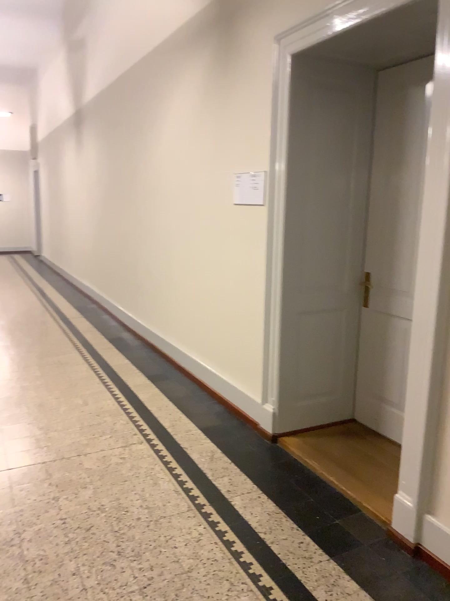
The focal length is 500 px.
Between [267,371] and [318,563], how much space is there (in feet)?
4.11

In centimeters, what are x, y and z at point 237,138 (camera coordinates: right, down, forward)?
(9, -107, 345)

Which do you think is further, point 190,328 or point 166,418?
point 190,328

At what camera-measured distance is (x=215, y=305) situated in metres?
3.86

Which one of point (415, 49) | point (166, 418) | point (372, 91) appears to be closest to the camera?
point (415, 49)

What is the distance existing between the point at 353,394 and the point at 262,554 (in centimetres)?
151

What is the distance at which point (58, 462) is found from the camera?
293 cm

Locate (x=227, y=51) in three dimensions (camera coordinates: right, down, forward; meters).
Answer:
(0.02, -1.80, 3.70)

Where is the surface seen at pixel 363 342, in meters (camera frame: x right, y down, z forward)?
(0.93, 0.33, 3.34)

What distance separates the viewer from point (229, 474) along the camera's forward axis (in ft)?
9.32

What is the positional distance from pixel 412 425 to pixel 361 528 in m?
0.61

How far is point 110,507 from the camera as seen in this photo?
251 centimetres

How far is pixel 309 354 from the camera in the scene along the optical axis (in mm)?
3307

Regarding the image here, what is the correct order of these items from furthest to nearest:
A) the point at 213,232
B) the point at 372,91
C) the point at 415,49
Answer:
the point at 213,232
the point at 372,91
the point at 415,49

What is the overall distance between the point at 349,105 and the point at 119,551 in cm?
277

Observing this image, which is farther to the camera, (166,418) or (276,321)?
(166,418)

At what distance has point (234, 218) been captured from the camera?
3547 mm

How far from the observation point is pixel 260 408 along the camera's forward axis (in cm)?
330

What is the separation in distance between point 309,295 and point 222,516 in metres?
1.44

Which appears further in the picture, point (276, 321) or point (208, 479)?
point (276, 321)

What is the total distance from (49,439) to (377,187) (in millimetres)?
2644

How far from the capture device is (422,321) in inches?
81.9

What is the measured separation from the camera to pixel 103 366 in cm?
466
